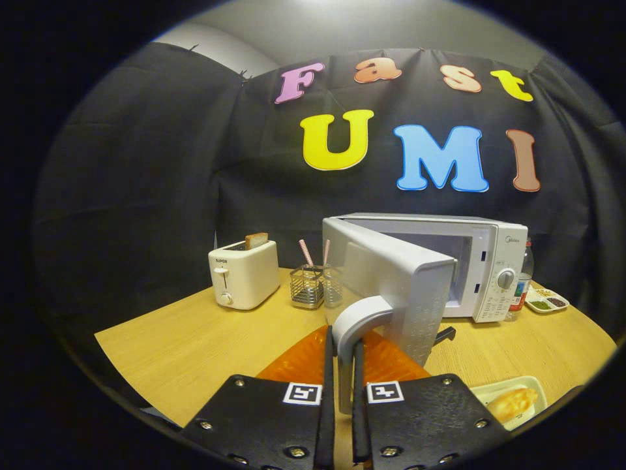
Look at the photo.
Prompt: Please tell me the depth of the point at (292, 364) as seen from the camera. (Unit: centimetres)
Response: Roughly 8.7 cm.

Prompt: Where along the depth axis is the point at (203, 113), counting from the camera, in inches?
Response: Somewhere near 29.3 in.

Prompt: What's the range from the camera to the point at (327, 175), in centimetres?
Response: Around 76.8 cm.

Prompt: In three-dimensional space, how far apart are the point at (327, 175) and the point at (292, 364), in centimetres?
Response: I'd say 75.9 cm.

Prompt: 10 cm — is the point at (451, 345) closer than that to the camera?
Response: Nope

